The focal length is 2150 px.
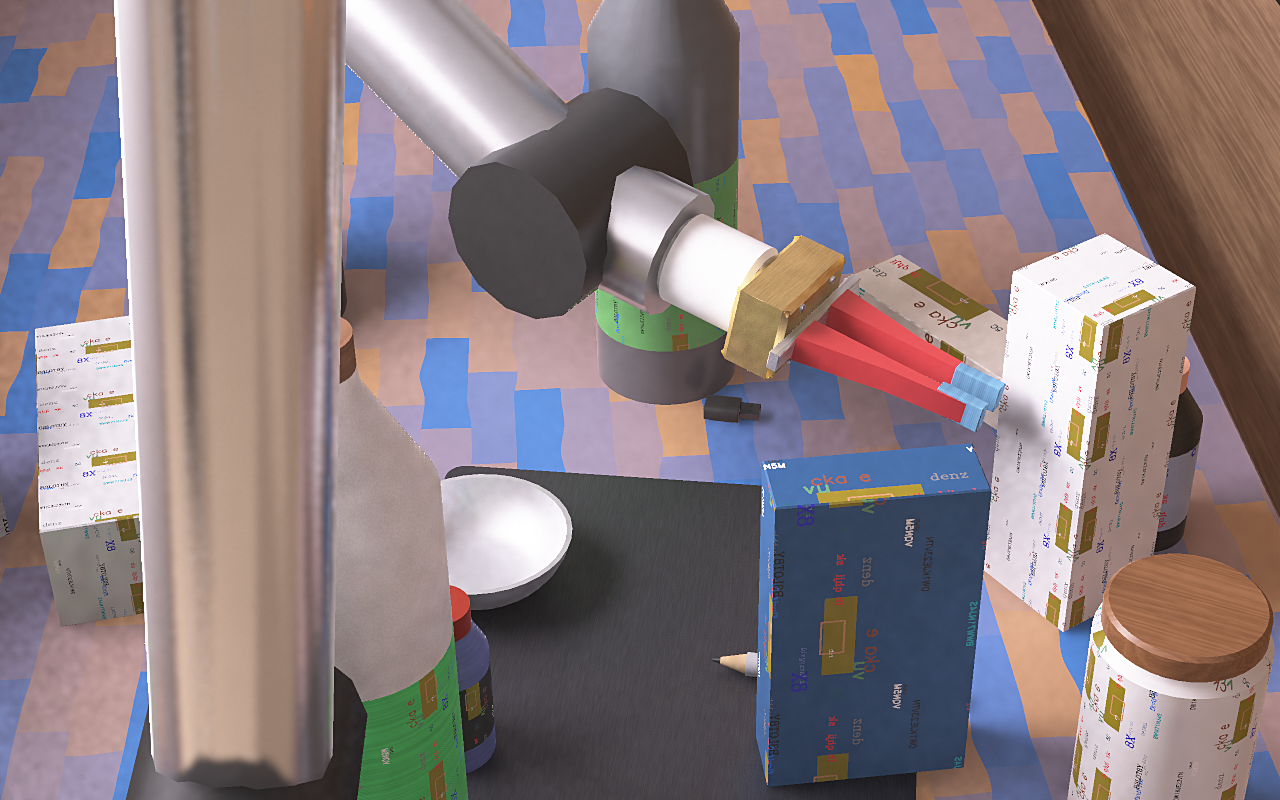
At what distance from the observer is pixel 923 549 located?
3.248ft

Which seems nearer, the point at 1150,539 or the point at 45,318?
the point at 1150,539

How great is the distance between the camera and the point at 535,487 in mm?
1216

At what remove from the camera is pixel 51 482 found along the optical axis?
117.2cm

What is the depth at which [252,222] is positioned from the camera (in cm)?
62.4

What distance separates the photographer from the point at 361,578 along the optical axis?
2.828 ft

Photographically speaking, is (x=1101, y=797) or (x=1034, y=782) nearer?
(x=1101, y=797)

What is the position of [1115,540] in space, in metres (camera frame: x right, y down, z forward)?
(0.253, 0.075, 1.145)

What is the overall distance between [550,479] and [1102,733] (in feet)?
1.33

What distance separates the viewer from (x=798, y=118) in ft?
5.38

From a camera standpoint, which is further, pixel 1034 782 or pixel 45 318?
pixel 45 318

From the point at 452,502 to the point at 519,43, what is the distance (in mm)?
630

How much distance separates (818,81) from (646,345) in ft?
1.49

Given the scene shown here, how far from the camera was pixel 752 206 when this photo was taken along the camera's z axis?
1.53 meters

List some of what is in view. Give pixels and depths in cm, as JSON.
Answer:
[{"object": "jar", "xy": [1173, 683], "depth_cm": 94.8}, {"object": "box", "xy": [868, 611], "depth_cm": 100.8}]

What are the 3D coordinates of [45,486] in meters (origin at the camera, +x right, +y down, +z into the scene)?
(-0.322, 0.047, 1.169)

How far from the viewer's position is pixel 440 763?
946 millimetres

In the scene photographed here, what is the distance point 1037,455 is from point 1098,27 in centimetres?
87.8
